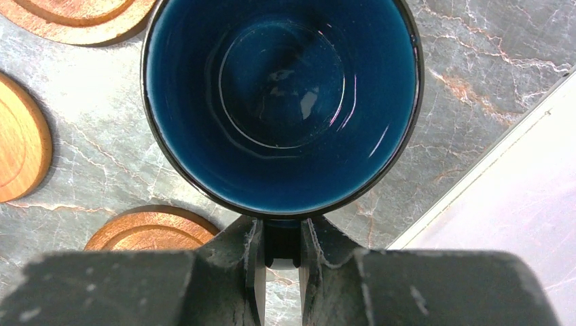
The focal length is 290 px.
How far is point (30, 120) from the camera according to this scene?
176 mm

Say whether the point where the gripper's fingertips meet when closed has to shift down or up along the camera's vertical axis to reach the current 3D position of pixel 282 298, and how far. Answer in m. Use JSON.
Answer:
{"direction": "down", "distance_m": 0.088}

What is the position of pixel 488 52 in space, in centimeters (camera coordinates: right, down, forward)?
(12.7, -7.0, 18.3)

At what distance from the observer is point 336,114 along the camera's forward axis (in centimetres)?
15.2

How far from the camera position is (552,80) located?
19.0 cm

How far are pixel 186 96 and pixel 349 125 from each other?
73mm

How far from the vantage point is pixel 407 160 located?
20.1cm

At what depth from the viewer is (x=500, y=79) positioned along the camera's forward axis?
0.617 feet

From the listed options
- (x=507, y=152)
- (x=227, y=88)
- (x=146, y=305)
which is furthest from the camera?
(x=507, y=152)

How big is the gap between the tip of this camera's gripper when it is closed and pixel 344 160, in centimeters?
4.1

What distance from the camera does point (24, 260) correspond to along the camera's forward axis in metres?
0.21

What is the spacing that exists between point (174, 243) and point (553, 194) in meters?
0.27

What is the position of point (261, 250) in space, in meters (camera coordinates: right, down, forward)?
(-0.007, 0.026, 0.086)

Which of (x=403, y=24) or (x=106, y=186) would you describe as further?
(x=106, y=186)

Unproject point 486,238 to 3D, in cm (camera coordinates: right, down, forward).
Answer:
(15.1, 5.6, 22.0)

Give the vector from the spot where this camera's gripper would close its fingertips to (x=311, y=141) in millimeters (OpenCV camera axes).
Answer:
(15, -29, 7)

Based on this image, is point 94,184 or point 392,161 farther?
point 94,184

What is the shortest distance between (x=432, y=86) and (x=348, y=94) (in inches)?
3.08

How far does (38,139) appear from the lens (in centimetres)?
17.9

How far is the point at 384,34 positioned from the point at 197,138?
0.08 m

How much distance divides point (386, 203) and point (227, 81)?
0.453ft

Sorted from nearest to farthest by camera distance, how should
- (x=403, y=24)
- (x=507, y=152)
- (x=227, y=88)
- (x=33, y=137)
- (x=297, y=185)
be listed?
(x=403, y=24), (x=297, y=185), (x=227, y=88), (x=33, y=137), (x=507, y=152)

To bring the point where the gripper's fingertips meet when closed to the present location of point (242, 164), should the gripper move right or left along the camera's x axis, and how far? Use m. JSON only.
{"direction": "left", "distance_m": 0.018}

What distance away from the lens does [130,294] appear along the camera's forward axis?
0.103 ft

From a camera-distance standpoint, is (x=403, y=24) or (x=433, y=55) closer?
(x=403, y=24)

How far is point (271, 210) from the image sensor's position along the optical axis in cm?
10.4

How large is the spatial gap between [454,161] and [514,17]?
0.310 feet
